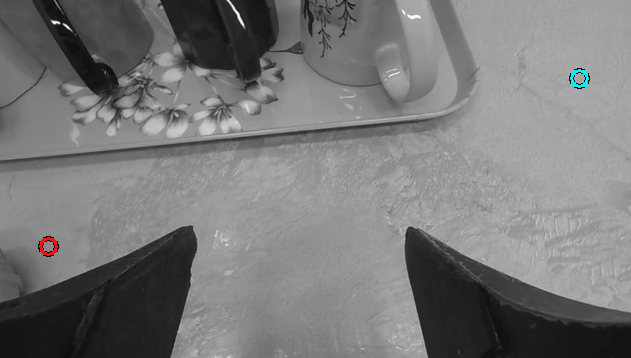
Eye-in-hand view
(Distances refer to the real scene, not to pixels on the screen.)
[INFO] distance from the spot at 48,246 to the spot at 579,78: 400 mm
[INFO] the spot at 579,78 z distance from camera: 273 mm
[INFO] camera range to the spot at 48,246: 228 mm
